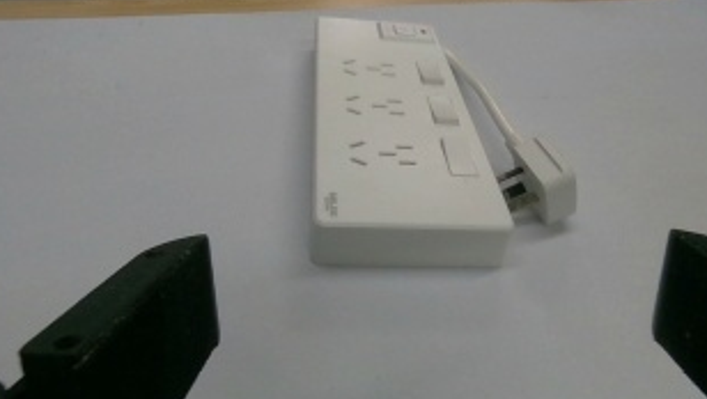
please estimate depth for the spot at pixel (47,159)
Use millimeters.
258 mm

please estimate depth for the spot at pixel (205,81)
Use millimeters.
328 mm

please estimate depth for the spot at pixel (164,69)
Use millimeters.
335 mm

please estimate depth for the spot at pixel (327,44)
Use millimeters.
327 mm

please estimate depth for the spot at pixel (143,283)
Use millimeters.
78 mm

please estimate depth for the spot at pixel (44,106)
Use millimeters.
292 mm

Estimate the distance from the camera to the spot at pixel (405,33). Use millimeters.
349 mm

